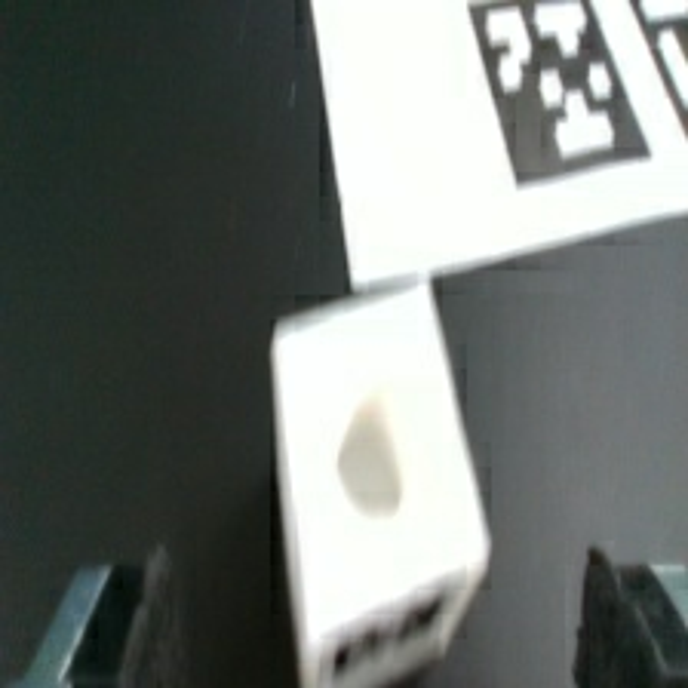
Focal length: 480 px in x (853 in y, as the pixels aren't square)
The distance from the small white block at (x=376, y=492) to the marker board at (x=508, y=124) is 9.8 centimetres.
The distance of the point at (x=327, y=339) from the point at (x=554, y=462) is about 6.4 centimetres.
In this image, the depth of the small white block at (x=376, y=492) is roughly 8.2 centimetres.
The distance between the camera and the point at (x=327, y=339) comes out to 8.9 centimetres.
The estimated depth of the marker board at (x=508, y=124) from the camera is 15.1 centimetres.
